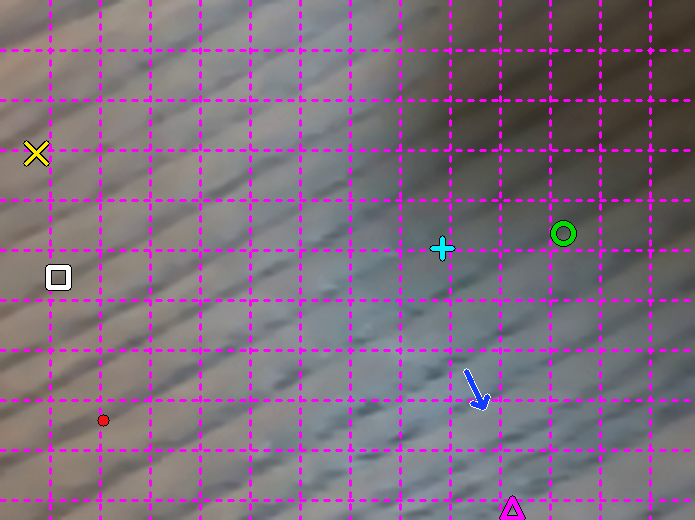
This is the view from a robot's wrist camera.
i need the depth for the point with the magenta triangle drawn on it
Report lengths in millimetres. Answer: 152
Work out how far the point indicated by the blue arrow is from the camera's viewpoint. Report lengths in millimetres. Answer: 152
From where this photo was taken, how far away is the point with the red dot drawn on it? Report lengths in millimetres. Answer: 161
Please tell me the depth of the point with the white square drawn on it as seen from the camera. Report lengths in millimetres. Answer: 160
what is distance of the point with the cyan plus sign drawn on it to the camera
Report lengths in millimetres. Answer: 151
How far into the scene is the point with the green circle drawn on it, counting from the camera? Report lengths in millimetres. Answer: 148
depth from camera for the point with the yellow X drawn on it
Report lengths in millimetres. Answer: 159
